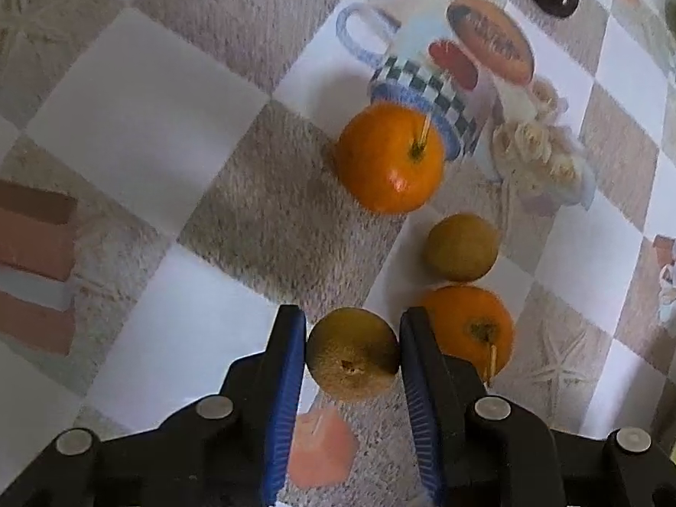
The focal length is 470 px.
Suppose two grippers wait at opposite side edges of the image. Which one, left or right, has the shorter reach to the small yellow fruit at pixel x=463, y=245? Right.
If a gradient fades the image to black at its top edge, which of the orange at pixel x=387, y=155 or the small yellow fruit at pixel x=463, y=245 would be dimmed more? The orange.
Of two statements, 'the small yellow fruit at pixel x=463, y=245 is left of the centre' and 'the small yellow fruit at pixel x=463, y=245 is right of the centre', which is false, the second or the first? The first.
